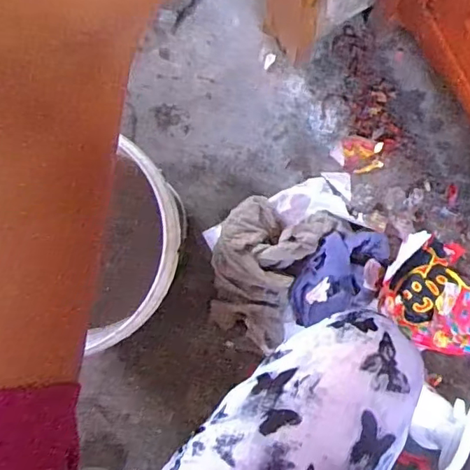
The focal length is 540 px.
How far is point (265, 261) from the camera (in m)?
0.770
